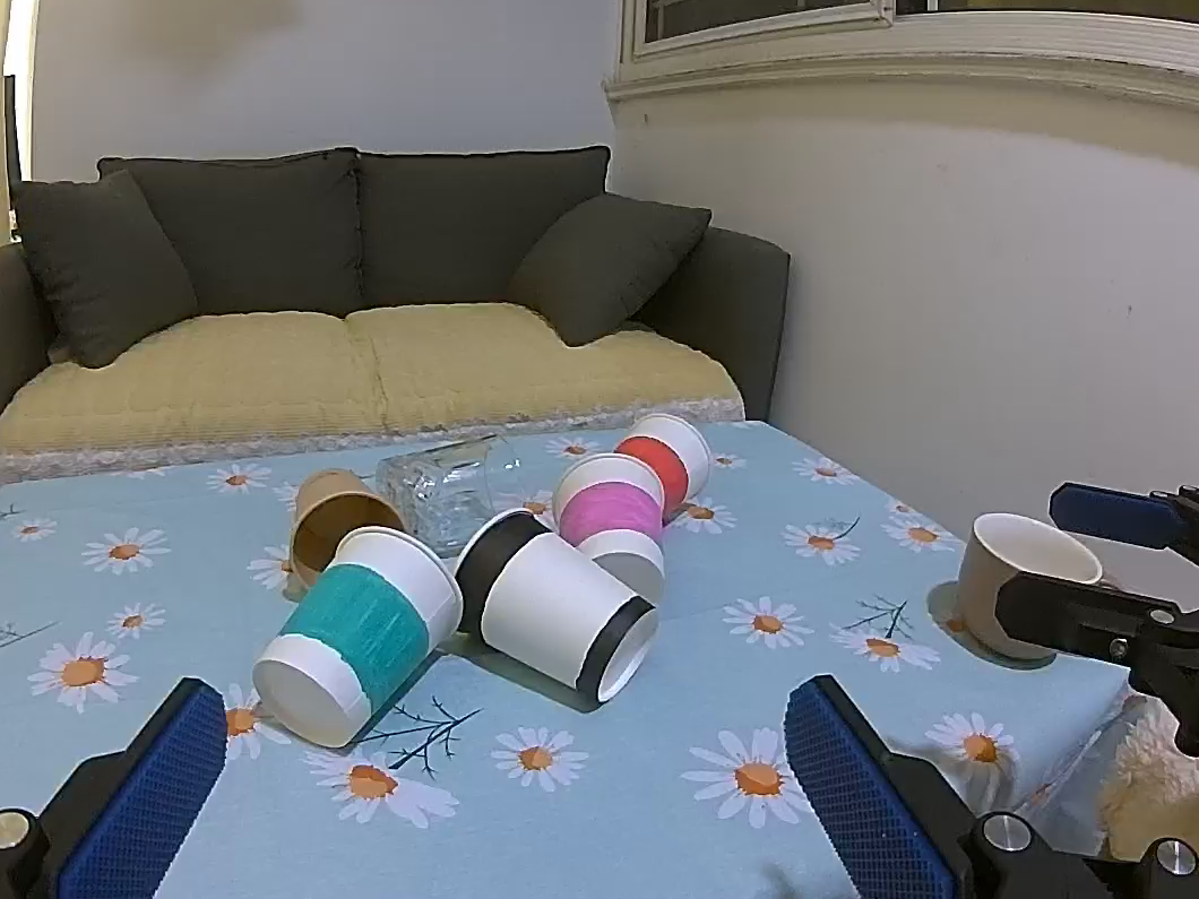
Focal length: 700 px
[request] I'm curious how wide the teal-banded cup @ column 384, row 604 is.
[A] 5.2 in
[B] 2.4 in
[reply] B
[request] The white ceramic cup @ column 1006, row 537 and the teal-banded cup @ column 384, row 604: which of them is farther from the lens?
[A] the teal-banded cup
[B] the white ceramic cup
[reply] B
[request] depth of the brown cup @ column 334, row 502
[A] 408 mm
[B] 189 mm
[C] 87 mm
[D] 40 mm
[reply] A
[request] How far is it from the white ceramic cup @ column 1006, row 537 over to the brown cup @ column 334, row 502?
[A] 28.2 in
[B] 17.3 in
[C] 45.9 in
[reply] B
